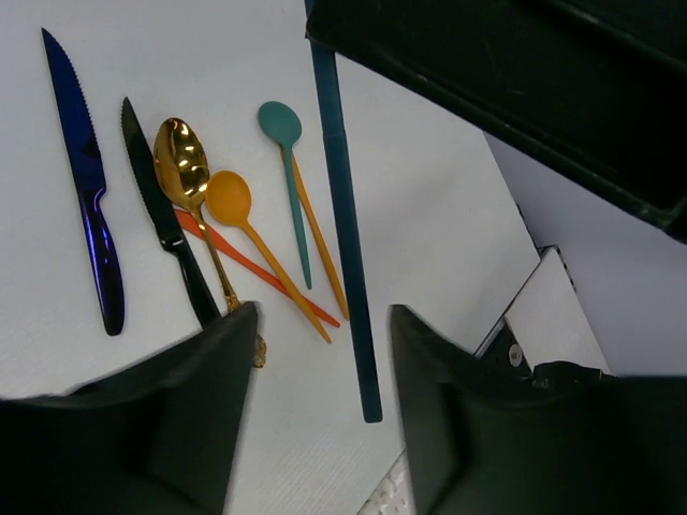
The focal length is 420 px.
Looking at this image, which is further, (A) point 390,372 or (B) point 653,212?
(A) point 390,372

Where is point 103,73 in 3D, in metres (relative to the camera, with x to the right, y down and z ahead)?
(-0.173, -0.140, 0.304)

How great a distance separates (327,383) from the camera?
383 mm

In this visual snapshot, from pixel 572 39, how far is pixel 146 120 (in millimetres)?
315

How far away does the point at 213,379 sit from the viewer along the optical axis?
0.101 metres

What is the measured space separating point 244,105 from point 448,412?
0.353 metres

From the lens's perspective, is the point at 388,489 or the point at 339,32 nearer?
the point at 339,32

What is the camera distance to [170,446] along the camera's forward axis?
0.250ft

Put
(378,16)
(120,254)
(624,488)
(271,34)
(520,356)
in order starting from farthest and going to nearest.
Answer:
(520,356) → (271,34) → (120,254) → (378,16) → (624,488)

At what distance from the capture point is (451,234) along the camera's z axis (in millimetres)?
512

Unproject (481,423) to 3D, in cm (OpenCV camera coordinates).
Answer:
(2.0, 2.2, 5.7)

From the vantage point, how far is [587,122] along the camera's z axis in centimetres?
8.1

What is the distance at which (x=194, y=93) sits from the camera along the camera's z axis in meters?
0.343

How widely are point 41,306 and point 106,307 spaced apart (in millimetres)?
37

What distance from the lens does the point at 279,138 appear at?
37.4 cm

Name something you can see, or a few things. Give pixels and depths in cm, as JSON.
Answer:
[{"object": "teal spoon", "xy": [281, 123], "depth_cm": 37.8}, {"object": "gold spoon", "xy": [180, 161], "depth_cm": 30.4}, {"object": "dark blue knife", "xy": [86, 182], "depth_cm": 28.6}, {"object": "orange spoon", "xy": [231, 199], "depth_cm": 33.9}, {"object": "black knife", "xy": [161, 215], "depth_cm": 31.2}]

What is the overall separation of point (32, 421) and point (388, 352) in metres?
0.402

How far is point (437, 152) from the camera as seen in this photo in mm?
518
